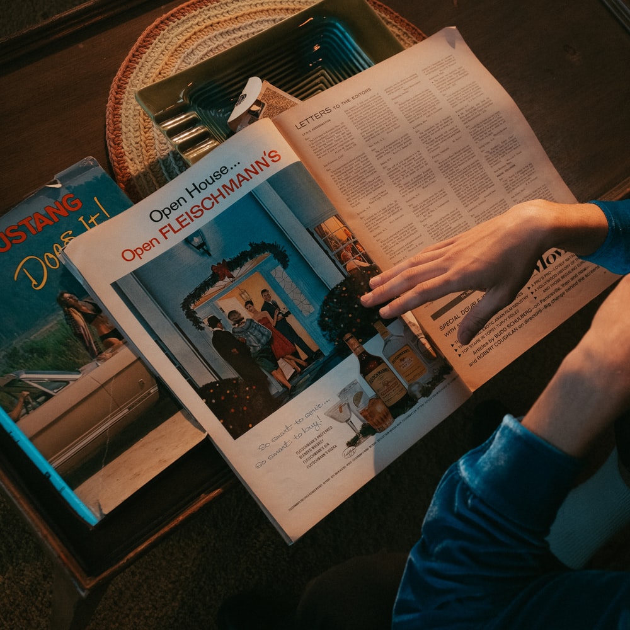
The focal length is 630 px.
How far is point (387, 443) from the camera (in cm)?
71.3
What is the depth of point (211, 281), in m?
0.69
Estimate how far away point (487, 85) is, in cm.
79.5
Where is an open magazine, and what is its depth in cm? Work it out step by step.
Position in the image: (310, 266)
Opposite edges: (189, 410), (514, 104)
Apparent size = sqrt((514 - 189)**2 + (410 - 104)**2) = 446 px
Real size ~ 50.0 cm
Distance = focal length * real size / apparent size = 630 * 50.0 / 446 = 70.6 cm
